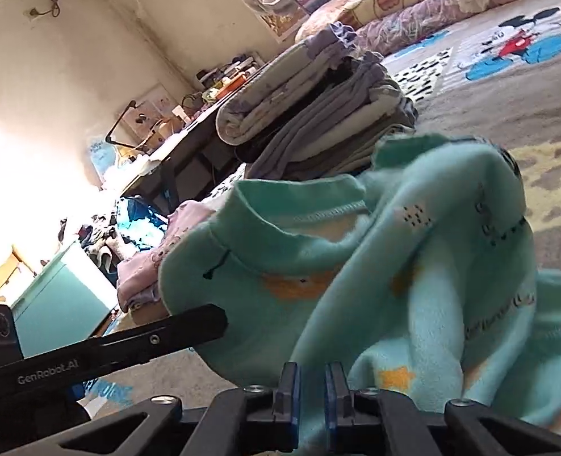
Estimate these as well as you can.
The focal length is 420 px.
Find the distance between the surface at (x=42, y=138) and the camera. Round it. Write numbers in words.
Six feet.
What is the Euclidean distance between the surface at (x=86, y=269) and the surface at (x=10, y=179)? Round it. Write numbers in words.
Two feet.
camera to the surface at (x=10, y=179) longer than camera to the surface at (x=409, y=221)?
Yes.
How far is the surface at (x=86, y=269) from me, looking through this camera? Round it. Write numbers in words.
Five feet.
